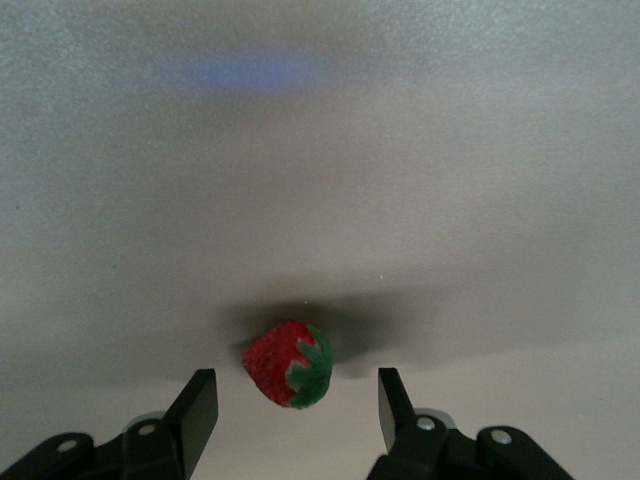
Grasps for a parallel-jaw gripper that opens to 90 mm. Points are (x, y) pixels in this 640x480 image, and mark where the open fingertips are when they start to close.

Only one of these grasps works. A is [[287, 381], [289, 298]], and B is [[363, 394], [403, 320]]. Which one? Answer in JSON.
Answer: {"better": "A", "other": "misses"}

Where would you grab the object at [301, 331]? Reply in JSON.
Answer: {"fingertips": [[225, 302], [358, 378]]}

